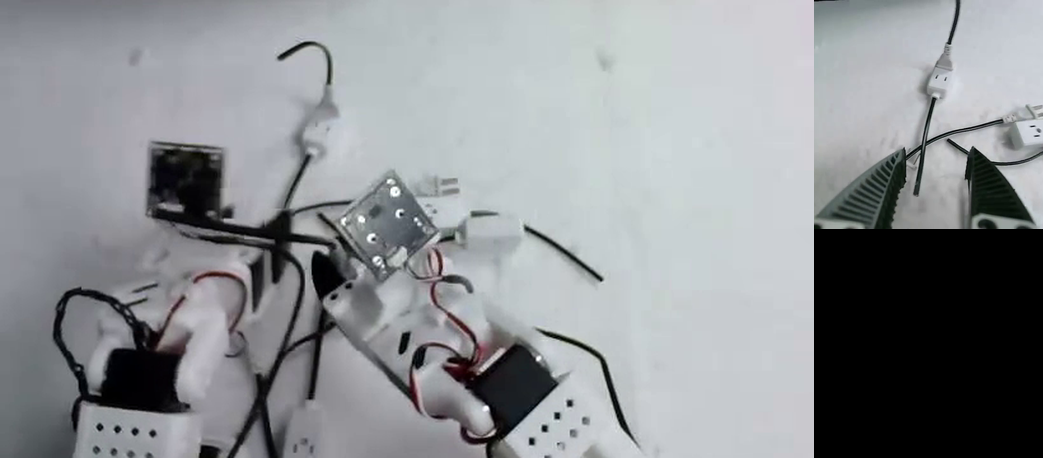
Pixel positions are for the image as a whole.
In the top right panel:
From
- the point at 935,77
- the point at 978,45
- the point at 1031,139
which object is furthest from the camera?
the point at 978,45

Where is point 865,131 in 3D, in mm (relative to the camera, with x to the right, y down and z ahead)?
(-76, 20, 256)

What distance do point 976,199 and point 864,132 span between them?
7.53 inches

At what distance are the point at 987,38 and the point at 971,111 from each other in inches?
5.26

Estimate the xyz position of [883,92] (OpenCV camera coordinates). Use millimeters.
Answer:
(-60, -29, 283)

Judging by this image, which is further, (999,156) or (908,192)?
(999,156)

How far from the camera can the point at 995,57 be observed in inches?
12.47

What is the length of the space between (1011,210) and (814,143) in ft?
0.757

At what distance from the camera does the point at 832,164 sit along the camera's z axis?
0.235 meters

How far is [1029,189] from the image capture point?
0.230m

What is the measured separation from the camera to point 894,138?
253 millimetres

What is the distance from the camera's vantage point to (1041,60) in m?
0.317

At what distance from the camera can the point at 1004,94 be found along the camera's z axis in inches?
11.32

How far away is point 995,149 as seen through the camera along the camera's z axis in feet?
0.822

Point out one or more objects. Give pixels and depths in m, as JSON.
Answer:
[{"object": "counter", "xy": [837, 95], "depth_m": 0.278}, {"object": "white socket", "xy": [1033, 134], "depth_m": 0.239}]

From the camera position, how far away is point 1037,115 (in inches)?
9.98

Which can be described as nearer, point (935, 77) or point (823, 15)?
point (935, 77)

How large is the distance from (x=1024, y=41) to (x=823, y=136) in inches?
12.31
